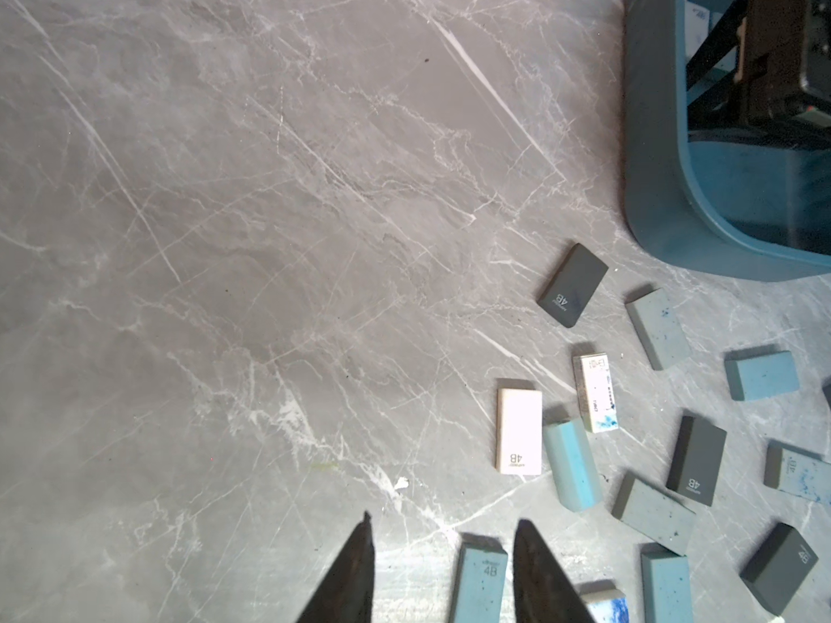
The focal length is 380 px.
Operator: If I widen the canvas only on the side where the light blue eraser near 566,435 lies relative to the gripper, do I extend the right or left edge?
Robot: right
Operator: Which border of the image, left or right, is nearer to the small printed box near 589,366?
Robot: right
